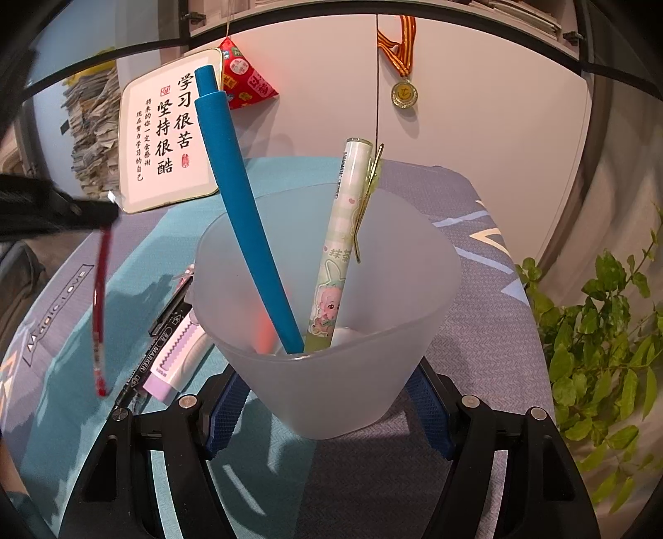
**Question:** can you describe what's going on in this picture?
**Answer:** a frosted plastic cup holding a blue pen and a patterned tube-like item sits on a blue and grey cloth, with black gripper fingers around its base. a few more stationery items lie to the left, and a sign with chinese writing stands behind. there's also a medal hanging on a white cabinet and a leafy green plant on the right.

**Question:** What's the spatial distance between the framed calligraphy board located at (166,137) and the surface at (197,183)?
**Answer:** 0.095 metres

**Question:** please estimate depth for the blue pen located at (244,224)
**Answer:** 0.064 metres

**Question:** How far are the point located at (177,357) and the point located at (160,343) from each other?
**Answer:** 0.019 metres

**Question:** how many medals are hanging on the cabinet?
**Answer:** there's one medal hanging there.

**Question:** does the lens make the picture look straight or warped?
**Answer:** warped, like a fisheye

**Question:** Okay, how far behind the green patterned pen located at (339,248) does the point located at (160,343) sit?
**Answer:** 0.051 metres

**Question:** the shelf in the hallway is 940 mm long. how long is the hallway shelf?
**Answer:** the hallway shelf is 940 mm long.

